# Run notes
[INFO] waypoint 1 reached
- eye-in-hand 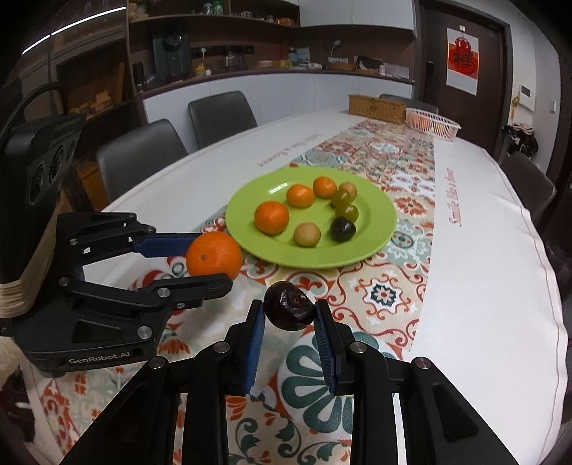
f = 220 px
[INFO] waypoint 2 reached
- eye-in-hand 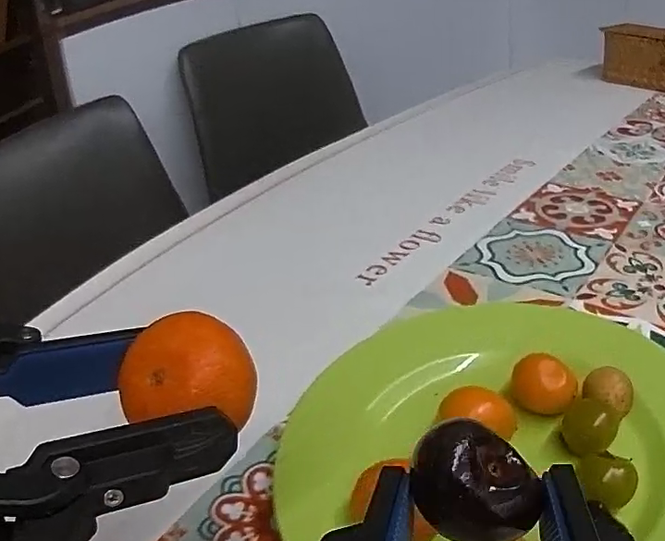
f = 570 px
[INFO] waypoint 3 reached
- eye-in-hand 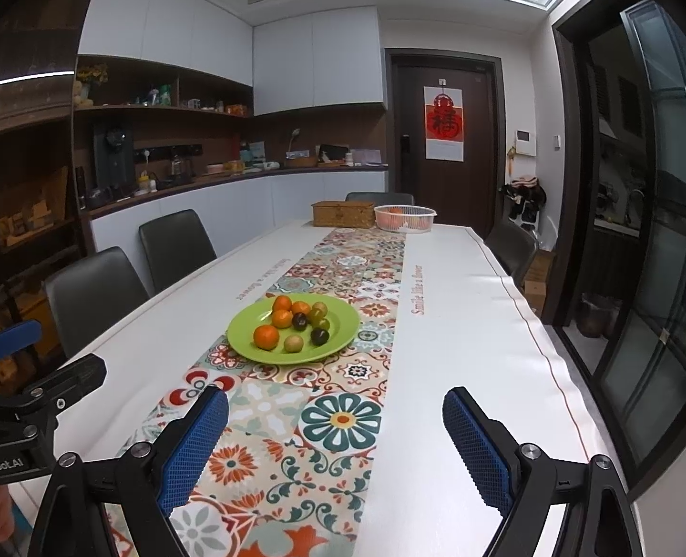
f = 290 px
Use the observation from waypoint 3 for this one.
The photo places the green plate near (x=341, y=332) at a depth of 45.1 centimeters.
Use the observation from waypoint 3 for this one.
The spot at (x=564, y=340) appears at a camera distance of 158.6 centimeters.
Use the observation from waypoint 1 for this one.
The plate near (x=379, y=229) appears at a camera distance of 23.8 centimeters.
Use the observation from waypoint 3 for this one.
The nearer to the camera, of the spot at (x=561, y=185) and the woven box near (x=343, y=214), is the woven box near (x=343, y=214).
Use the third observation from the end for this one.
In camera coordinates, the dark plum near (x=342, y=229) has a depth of 22.9 centimeters.
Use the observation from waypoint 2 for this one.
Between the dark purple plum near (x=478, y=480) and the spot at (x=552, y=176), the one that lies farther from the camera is the spot at (x=552, y=176).
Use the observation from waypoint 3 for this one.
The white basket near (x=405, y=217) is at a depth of 109.8 centimeters.
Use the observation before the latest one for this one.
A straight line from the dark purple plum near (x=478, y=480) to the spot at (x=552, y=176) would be 49.1 centimeters long.
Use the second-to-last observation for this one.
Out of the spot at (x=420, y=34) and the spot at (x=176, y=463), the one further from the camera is the spot at (x=420, y=34).
